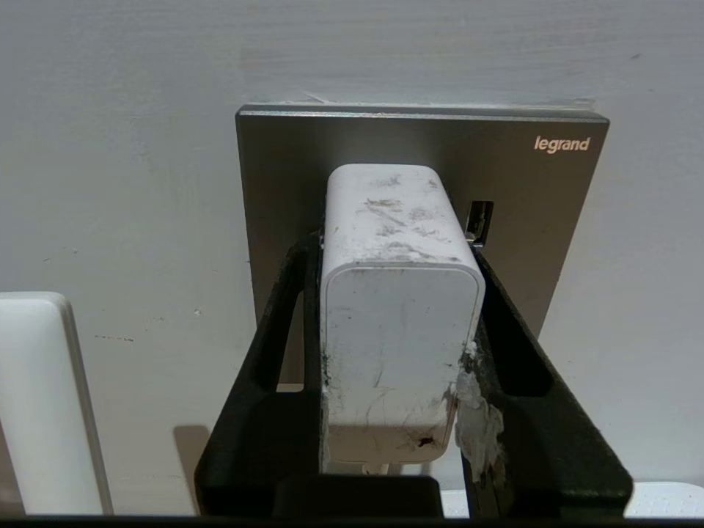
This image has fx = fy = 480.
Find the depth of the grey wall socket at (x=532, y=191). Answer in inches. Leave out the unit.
4.6
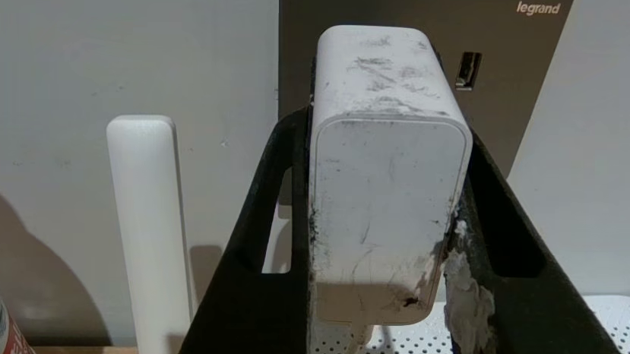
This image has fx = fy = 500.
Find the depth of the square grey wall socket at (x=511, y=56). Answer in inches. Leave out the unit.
5.9
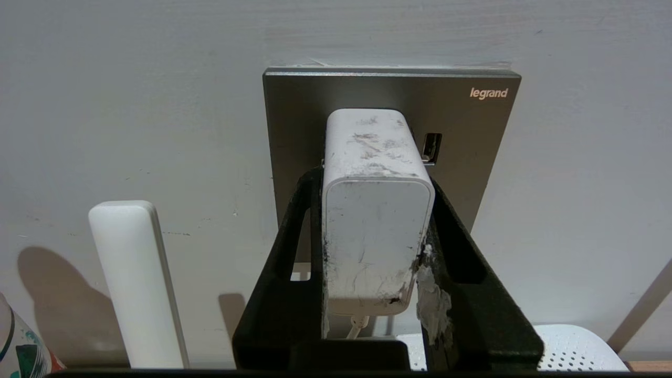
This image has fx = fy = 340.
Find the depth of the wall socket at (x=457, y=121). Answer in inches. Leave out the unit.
4.7
